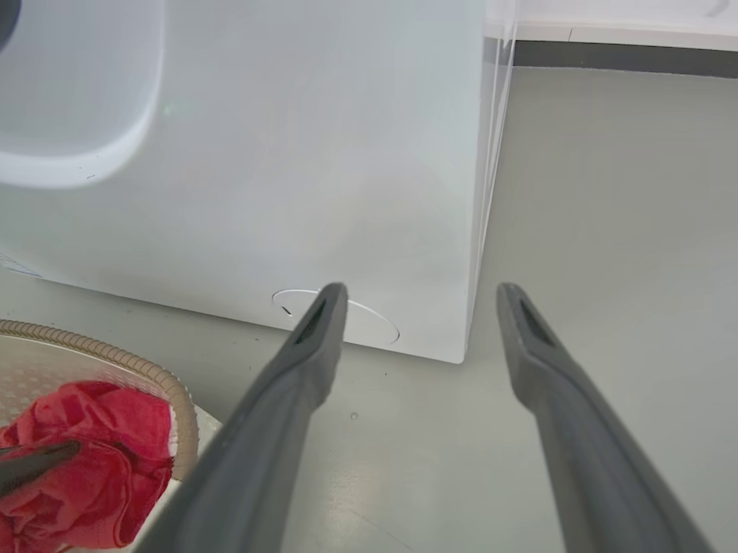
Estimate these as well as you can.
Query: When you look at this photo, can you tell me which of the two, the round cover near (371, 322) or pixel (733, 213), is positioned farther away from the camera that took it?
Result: pixel (733, 213)
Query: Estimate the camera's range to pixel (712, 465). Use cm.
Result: approximately 29.2cm
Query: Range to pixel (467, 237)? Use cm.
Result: approximately 19.4cm
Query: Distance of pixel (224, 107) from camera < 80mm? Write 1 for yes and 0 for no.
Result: 0
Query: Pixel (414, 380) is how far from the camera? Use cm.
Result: approximately 39.5cm
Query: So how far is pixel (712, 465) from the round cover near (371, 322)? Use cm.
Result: approximately 32.7cm
